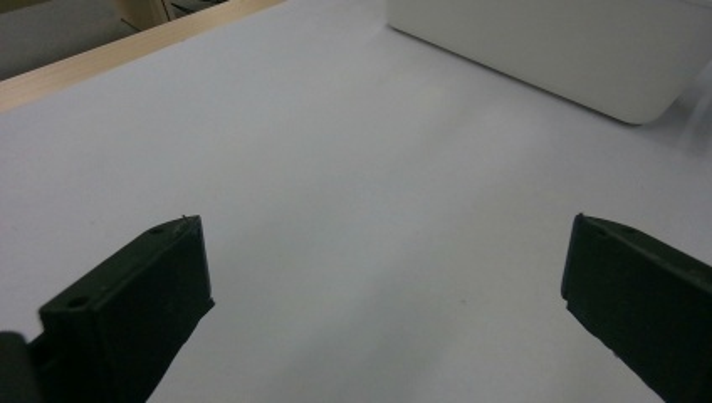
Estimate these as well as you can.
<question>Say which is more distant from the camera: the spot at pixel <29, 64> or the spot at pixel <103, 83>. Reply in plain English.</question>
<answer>That would be the spot at pixel <29, 64>.</answer>
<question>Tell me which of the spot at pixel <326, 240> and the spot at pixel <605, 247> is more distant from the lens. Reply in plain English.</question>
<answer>The spot at pixel <326, 240> sits farther back.</answer>
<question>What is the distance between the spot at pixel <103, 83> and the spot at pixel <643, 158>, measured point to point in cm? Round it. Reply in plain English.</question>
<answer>Around 44 centimetres.</answer>
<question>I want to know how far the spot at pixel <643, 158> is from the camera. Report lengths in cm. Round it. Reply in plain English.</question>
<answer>27 centimetres.</answer>
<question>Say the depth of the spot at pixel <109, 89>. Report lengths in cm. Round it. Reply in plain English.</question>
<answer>Somewhere near 31 centimetres.</answer>
